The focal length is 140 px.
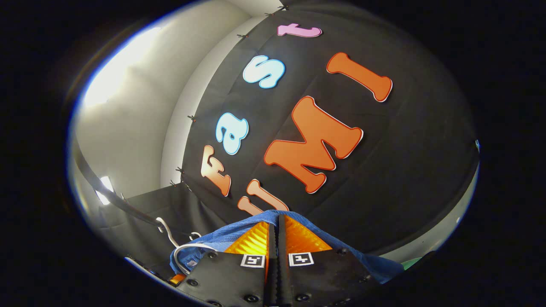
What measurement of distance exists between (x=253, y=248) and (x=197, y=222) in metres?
0.93

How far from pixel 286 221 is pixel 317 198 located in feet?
1.72

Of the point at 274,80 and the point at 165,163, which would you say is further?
the point at 165,163

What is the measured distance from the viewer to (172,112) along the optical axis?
1246 mm

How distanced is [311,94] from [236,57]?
65.4cm

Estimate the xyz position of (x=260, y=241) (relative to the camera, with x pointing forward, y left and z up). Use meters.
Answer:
(0.091, 0.010, -0.078)

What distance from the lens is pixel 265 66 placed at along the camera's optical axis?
0.59m

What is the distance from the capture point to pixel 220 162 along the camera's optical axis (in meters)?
0.77

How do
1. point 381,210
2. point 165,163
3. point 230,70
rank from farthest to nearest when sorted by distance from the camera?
point 165,163, point 230,70, point 381,210

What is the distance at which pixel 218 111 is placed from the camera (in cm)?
78.2

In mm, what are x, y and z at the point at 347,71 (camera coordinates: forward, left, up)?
(412, -319, 417)

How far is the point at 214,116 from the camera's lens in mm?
795

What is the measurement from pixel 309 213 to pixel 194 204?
0.75 metres

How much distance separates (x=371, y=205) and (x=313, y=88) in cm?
67.2

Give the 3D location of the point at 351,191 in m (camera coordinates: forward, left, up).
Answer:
(0.525, -0.349, -0.175)

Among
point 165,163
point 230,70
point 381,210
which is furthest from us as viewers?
point 165,163

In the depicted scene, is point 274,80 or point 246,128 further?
point 246,128

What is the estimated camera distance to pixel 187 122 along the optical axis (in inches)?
39.26

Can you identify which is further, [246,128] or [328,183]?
[246,128]

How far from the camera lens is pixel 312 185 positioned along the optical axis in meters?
0.58

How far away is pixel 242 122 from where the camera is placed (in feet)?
2.30

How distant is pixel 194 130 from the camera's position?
2.890 ft

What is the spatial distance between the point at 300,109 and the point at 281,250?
22.56 inches
